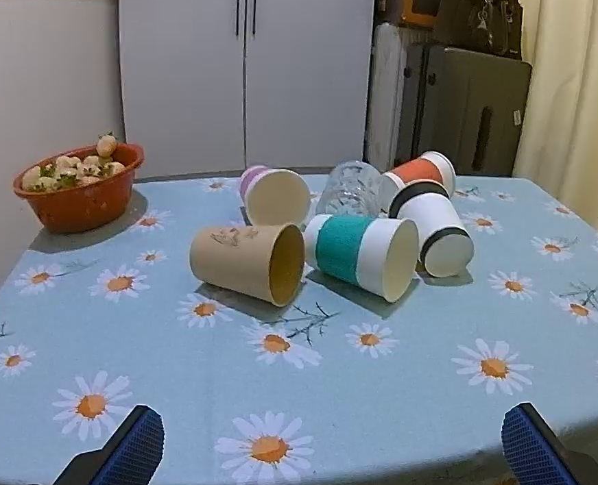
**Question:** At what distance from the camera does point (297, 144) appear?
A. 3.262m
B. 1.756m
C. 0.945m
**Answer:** B. 1.756m

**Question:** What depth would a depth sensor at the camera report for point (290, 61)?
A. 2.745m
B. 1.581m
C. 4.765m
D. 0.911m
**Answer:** B. 1.581m

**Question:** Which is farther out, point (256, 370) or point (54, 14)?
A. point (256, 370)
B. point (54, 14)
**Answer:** B. point (54, 14)

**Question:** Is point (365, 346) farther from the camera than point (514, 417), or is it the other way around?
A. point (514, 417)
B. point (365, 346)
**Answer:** B. point (365, 346)

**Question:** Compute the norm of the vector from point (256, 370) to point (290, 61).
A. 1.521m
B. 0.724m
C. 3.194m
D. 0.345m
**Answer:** A. 1.521m

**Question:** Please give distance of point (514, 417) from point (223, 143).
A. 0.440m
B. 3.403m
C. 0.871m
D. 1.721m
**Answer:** D. 1.721m

